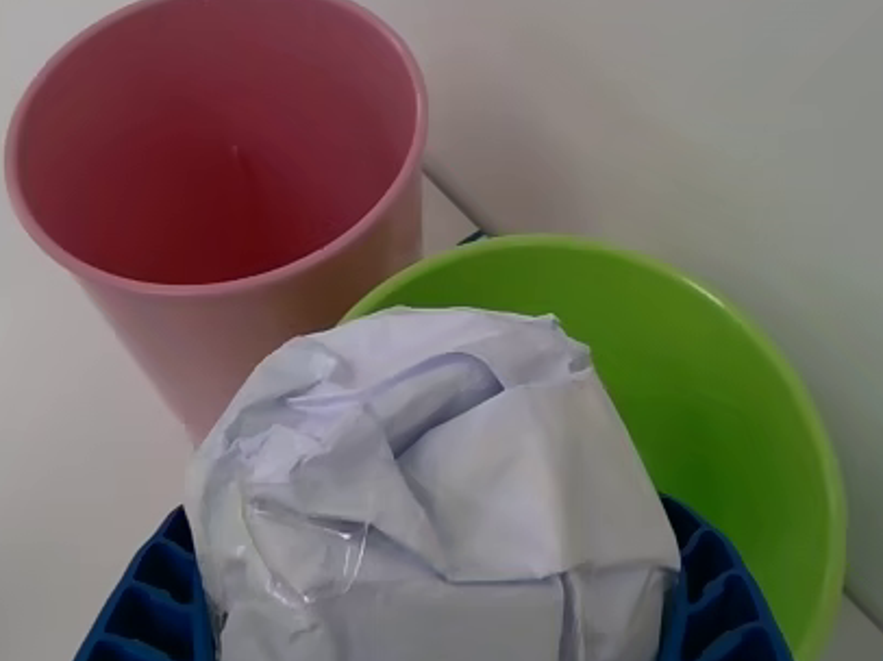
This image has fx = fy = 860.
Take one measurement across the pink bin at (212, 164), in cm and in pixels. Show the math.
Actual size ≈ 15.9 cm
Opposite edges: (81, 284), (394, 34)
Size in pixels = √((394 − 81)² + (284 − 34)²) = 401 px
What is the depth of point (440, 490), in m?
0.10
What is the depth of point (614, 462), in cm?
11.2
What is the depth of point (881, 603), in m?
0.42
